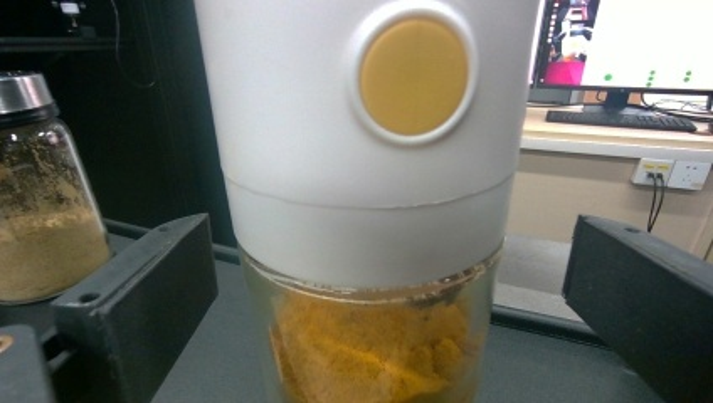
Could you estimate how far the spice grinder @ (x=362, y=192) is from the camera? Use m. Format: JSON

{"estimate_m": 0.062}

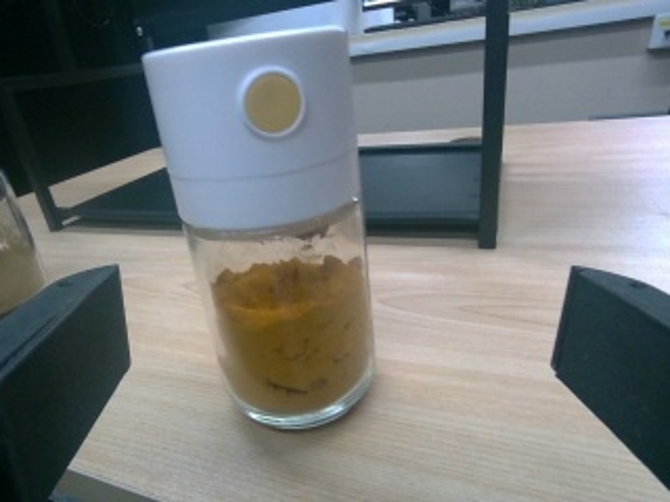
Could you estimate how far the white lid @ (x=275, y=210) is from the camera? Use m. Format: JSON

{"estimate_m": 0.126}

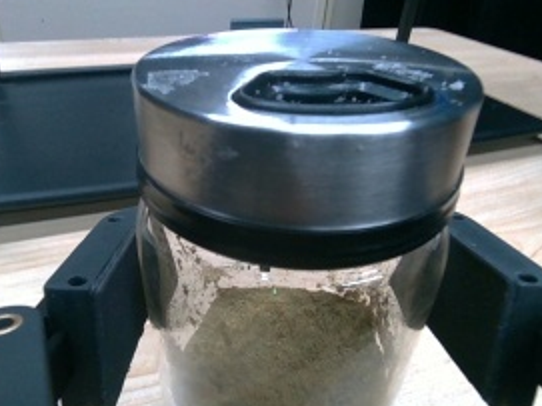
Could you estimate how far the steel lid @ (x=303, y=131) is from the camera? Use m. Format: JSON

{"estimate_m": 0.057}

